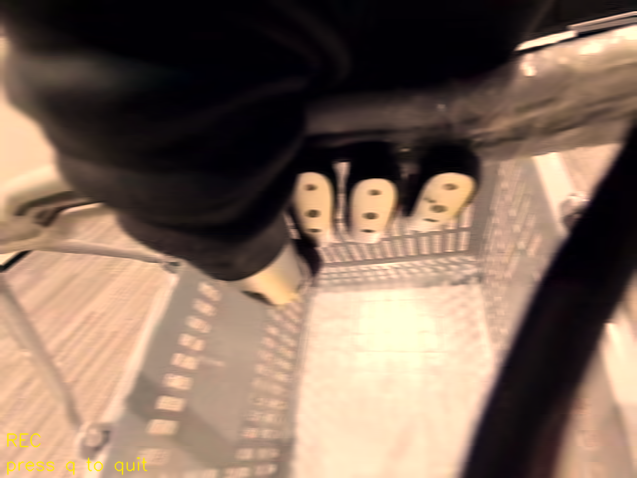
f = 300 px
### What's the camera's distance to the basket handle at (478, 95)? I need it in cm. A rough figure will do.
Approximately 6 centimetres

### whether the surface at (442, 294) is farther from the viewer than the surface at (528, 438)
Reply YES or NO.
YES

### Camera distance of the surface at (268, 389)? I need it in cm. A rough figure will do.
Approximately 30 centimetres

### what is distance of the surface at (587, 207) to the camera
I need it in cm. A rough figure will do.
Approximately 9 centimetres

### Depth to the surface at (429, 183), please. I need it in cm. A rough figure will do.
Approximately 8 centimetres

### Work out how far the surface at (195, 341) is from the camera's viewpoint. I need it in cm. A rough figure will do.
Approximately 22 centimetres

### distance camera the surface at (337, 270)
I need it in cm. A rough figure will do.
Approximately 39 centimetres

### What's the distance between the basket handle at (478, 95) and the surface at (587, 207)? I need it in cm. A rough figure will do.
Approximately 6 centimetres

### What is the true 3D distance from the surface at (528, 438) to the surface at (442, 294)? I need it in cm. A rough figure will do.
Approximately 24 centimetres

